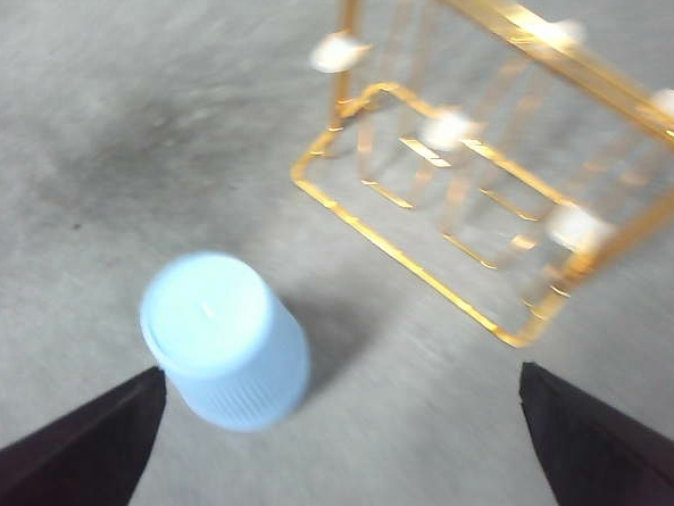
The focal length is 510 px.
the surface at (93, 55) camera depth - 46.9 centimetres
lens-to-surface at (372, 91) distance - 46.0 centimetres
measured depth of the surface at (340, 119) - 44.0 centimetres
the cup holder near (448, 129) vs the surface at (33, 388) closest - the cup holder near (448, 129)
